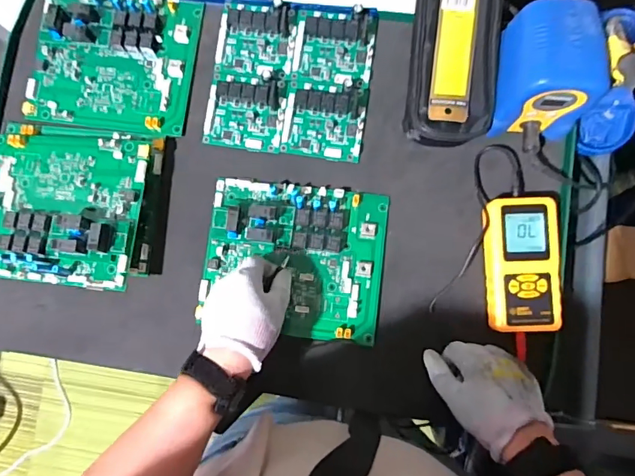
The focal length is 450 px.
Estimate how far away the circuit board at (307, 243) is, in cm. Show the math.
Edge pixels: (205, 251), (382, 274)
True span ≈ 20.1 cm
Span in the image = sqrt((382 - 205)^2 + (274 - 251)^2) = 178 px
Depth = focal length * true span / span in the image = 450 * 20.1 / 178 = 50.8 cm
